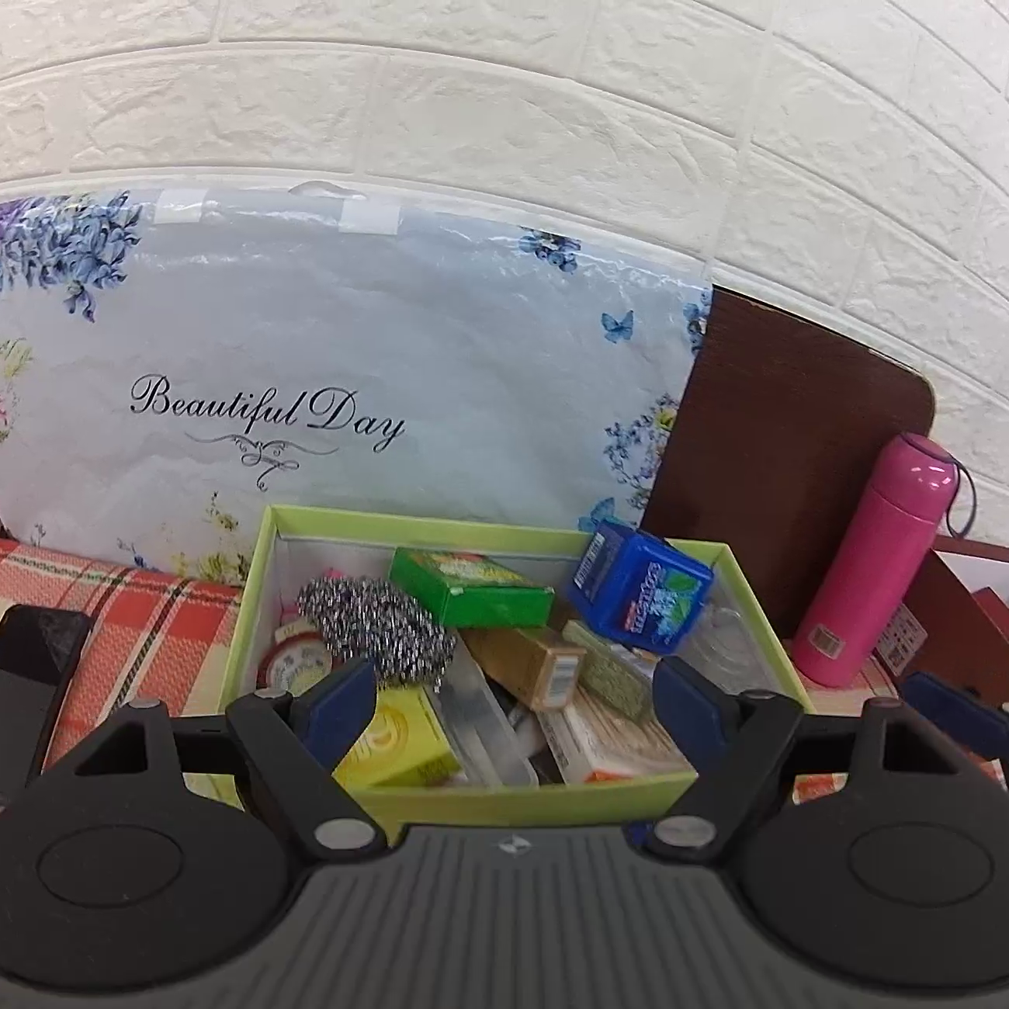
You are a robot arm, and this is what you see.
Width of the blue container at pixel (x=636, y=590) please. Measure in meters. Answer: 0.071
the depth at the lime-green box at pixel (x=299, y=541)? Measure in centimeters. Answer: 30.6
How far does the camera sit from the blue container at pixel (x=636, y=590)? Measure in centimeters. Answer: 28.2
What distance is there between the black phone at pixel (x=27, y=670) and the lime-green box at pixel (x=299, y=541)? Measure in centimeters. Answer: 19.9
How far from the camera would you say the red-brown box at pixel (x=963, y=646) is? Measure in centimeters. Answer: 33.8
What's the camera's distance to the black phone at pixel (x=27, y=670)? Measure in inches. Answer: 9.7
